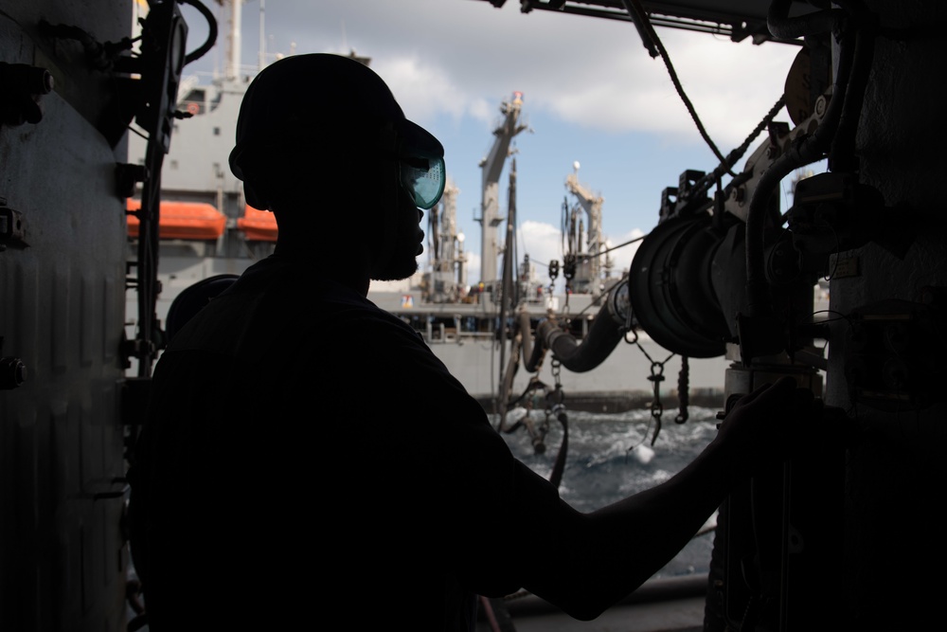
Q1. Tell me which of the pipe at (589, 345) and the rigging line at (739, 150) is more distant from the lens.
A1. the pipe

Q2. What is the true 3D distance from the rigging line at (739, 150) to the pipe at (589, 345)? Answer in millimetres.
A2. roughly 1768 mm

